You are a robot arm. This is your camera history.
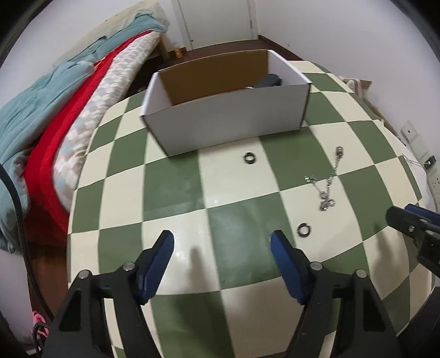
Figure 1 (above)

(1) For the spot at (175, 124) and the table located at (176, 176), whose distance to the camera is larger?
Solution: The farther one is the table located at (176, 176).
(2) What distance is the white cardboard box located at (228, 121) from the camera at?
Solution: It's 17.3 centimetres away.
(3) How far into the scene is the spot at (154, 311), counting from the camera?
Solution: Roughly 12.6 centimetres from the viewpoint.
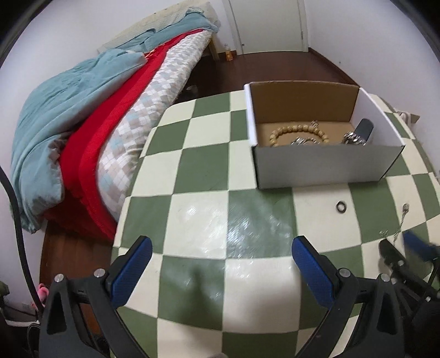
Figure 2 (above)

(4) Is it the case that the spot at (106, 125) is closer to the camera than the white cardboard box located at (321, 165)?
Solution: no
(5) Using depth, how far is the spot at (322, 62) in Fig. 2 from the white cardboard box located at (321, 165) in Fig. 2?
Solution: They're about 202.2 centimetres apart.
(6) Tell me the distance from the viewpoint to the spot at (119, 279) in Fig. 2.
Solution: About 6.2 centimetres from the camera.
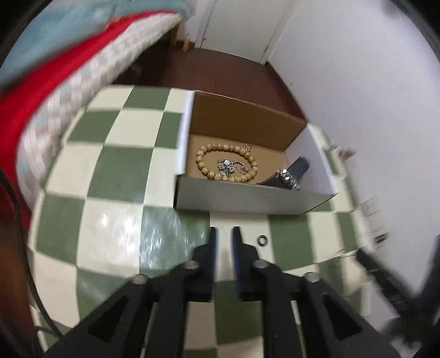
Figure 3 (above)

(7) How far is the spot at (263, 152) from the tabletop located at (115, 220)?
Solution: I'd say 23.4 centimetres.
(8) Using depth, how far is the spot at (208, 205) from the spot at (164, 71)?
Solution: About 140.8 centimetres, straight-line.
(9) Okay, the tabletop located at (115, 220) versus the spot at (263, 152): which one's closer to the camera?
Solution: The tabletop located at (115, 220) is in front.
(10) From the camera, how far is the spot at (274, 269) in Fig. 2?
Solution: Its depth is about 14.7 centimetres.
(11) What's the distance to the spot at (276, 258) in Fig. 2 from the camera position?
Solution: Estimated at 15.2 centimetres.
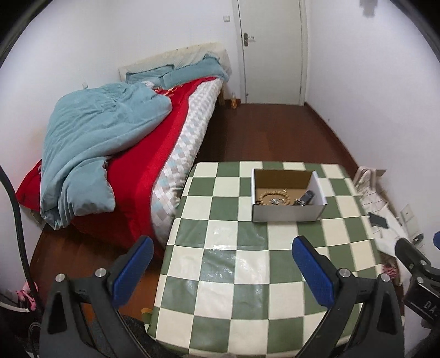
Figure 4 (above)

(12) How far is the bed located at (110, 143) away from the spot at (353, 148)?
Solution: approx 168.2 centimetres
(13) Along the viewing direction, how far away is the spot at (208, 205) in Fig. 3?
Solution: Somewhere near 17.7 centimetres.
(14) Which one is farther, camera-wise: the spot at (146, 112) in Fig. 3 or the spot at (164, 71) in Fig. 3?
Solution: Probably the spot at (164, 71) in Fig. 3.
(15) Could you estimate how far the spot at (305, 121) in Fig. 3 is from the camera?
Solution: The camera is 120.4 centimetres from the spot at (305, 121) in Fig. 3.
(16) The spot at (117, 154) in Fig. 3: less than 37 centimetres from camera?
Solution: yes
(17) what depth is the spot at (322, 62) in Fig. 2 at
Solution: The depth is 123.8 centimetres.
